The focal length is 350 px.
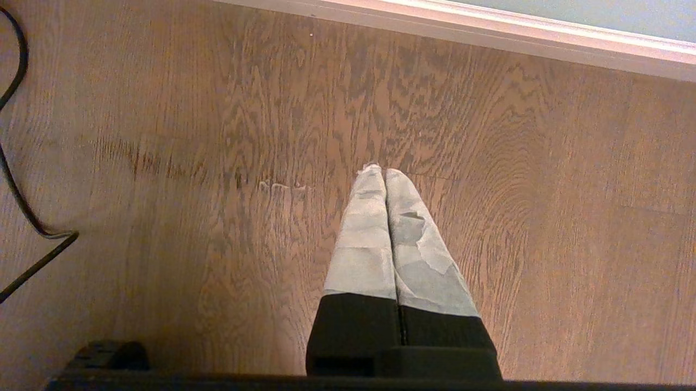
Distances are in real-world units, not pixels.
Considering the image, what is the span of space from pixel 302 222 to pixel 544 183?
41.0 centimetres

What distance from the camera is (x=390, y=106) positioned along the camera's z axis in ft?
1.874

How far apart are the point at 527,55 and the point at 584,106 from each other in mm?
131

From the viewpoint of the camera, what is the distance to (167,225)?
1.871ft

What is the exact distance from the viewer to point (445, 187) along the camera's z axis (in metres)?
0.582

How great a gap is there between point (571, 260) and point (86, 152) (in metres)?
0.825

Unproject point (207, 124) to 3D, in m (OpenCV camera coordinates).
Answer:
(-0.231, -0.118, 0.563)

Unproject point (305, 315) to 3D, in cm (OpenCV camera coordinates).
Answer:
(-7.6, 19.8, 58.5)

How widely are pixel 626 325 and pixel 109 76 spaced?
959 millimetres

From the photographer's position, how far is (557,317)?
60.1 cm

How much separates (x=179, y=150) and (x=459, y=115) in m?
0.460

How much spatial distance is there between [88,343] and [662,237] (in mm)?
988

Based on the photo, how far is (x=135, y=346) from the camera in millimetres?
566

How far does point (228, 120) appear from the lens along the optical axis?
1.850 feet

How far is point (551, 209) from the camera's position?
23.28 inches

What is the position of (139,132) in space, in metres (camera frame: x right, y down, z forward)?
(-0.341, -0.104, 0.560)

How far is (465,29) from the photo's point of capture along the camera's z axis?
0.530 metres

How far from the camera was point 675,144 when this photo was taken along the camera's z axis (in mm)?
593
